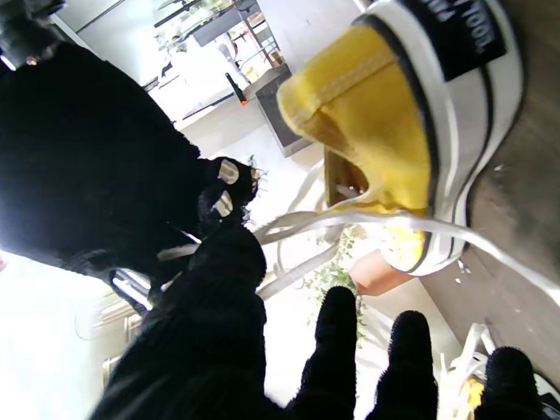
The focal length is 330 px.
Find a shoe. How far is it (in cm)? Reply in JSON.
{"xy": [405, 95], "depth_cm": 9.1}
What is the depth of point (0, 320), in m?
0.814
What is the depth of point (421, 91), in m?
0.090
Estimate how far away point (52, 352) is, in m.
0.725
